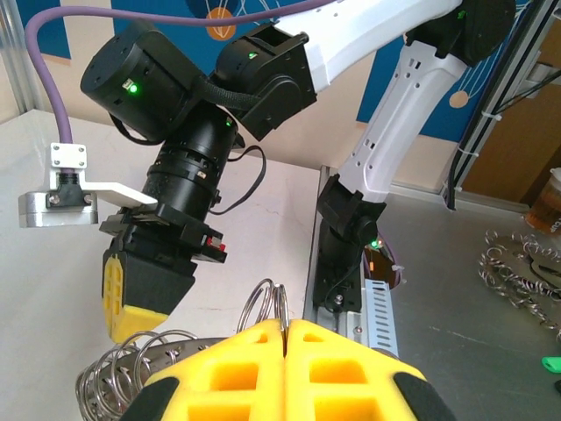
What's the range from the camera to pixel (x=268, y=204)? 66.8 cm.
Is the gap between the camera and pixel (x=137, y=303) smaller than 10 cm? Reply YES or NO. NO.
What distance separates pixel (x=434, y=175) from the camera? 79.5 cm.
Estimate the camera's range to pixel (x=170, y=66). 24.2 cm.
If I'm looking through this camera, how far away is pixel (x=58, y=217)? 21.6 cm.
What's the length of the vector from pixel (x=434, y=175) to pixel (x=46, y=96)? 94.8 cm.
